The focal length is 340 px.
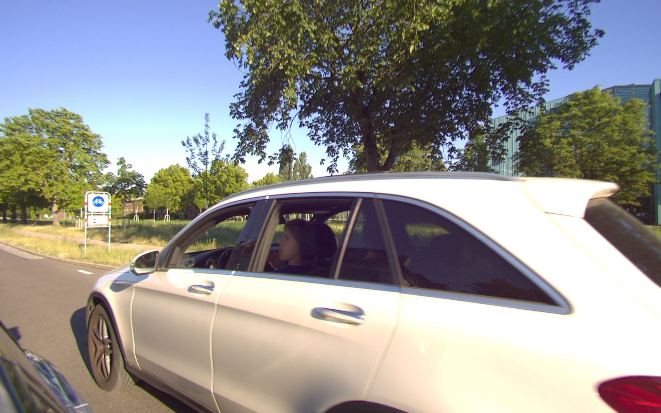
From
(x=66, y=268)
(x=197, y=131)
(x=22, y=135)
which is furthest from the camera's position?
(x=22, y=135)

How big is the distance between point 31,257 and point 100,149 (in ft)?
97.4

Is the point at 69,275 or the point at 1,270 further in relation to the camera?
the point at 1,270

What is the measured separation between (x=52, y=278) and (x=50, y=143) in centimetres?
3360

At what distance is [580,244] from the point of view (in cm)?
205

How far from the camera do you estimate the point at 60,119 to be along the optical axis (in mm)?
35201

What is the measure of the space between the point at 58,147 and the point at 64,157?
6.29 ft

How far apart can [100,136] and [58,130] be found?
3.96 m

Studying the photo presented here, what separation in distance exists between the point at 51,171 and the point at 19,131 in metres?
4.55

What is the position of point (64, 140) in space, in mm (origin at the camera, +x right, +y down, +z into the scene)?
(-27077, -6522, 35627)

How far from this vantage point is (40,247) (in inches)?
580

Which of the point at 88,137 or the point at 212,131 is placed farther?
the point at 88,137

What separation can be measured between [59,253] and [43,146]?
30283 millimetres

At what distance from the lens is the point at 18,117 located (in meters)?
33.0

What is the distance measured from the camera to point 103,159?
37.1m

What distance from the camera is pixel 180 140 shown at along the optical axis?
15.9 meters

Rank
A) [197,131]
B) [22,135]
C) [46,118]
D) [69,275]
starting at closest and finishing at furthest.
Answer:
[69,275]
[197,131]
[22,135]
[46,118]

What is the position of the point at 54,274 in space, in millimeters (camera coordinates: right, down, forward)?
(-6618, 1647, 8404)

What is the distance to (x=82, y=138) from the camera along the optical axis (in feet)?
117

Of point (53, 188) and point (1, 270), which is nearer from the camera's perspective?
point (1, 270)

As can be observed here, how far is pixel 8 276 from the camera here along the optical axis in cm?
820

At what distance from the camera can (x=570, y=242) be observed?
6.92ft

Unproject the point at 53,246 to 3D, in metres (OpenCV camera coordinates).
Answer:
(-12.18, 1.78, 15.41)
